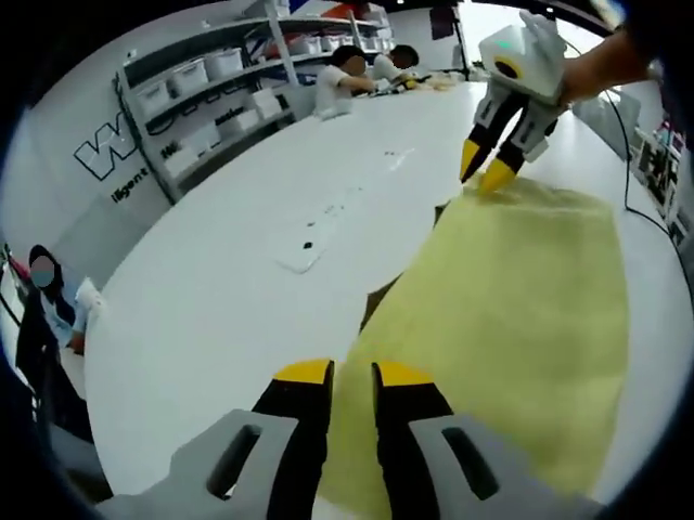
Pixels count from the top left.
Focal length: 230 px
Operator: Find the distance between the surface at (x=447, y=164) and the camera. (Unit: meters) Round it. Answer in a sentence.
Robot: Relative to the camera, the surface at (x=447, y=164) sits at a depth of 0.29 meters.
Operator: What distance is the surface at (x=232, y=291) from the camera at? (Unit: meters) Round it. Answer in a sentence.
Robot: In camera coordinates, the surface at (x=232, y=291) has a depth of 0.22 meters.
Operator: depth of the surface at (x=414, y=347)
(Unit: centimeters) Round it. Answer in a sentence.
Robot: Measured from the camera, the surface at (x=414, y=347) is 14 centimeters away.
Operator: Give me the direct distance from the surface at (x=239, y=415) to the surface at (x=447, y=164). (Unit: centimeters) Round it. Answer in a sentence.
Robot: A straight line from the surface at (x=239, y=415) to the surface at (x=447, y=164) would be 35 centimeters long.
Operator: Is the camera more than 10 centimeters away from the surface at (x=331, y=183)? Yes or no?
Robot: Yes.
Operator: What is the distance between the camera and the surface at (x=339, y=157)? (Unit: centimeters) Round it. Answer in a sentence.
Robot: The surface at (x=339, y=157) lies at roughly 39 centimeters from the camera.
